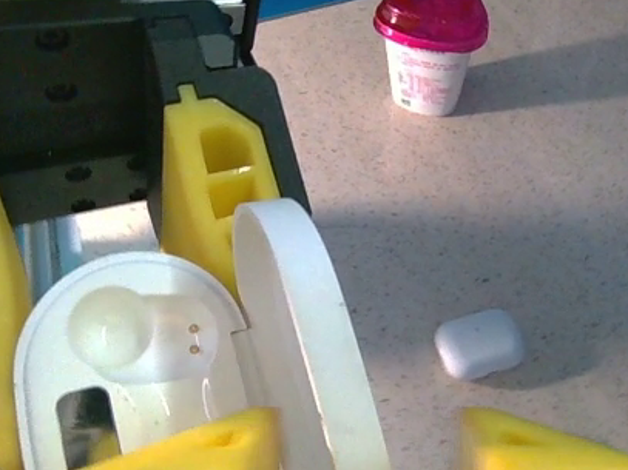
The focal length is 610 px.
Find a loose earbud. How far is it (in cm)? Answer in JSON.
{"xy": [479, 342], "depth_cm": 41.8}
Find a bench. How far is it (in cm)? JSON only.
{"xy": [605, 177], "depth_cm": 53.5}
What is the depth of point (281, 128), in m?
0.132
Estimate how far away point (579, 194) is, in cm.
52.3
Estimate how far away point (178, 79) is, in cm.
12.7
